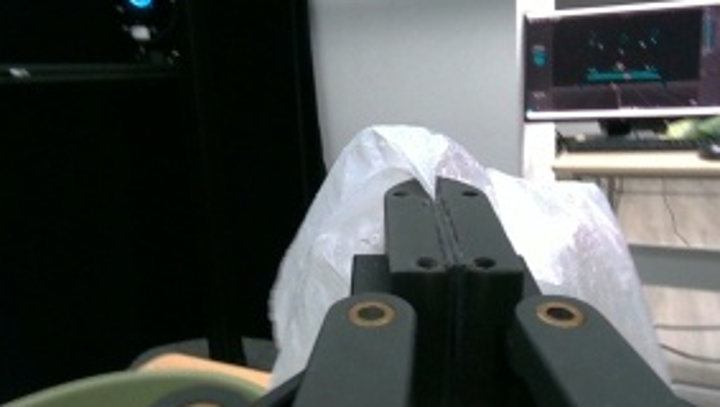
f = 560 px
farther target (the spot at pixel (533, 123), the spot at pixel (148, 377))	The spot at pixel (533, 123).
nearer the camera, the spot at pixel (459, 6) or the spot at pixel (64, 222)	The spot at pixel (64, 222).
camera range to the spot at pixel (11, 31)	1.25m.
